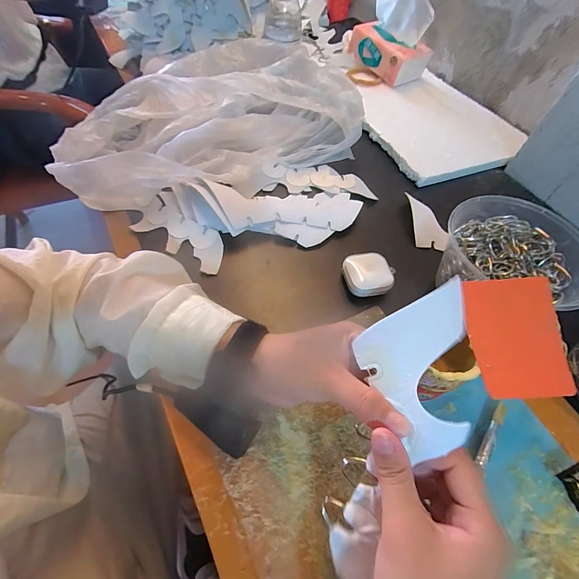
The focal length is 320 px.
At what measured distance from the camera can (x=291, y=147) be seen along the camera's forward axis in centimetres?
47.6

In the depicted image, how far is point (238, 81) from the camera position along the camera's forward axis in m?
0.471

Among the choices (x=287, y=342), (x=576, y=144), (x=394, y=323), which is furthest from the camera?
(x=576, y=144)

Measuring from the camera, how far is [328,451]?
0.907ft

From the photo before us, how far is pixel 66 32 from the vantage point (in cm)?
97.8

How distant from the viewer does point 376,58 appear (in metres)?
0.617

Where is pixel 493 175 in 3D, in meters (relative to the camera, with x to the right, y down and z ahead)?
(0.341, -0.192, 0.532)

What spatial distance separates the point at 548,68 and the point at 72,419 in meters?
0.937

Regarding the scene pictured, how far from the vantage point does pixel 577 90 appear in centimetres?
41.7

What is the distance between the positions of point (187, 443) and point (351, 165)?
45.0cm

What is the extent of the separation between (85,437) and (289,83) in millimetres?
604

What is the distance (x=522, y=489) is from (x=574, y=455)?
0.067 meters

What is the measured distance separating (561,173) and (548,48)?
8.72 inches

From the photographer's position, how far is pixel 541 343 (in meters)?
0.269

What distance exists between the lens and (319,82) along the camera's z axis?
1.519 ft

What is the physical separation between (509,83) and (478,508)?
2.306 feet

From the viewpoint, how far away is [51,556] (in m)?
0.307

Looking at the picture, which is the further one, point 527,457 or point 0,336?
point 527,457

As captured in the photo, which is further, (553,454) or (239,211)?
(239,211)

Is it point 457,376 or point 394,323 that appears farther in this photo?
point 457,376

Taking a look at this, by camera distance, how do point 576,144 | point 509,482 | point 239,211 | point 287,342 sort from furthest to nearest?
point 576,144 > point 239,211 > point 509,482 > point 287,342

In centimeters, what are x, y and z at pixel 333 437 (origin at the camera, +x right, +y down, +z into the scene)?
(4.0, 13.2, 28.3)

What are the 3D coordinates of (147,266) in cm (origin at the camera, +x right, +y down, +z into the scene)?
(-13.9, -2.2, 31.2)
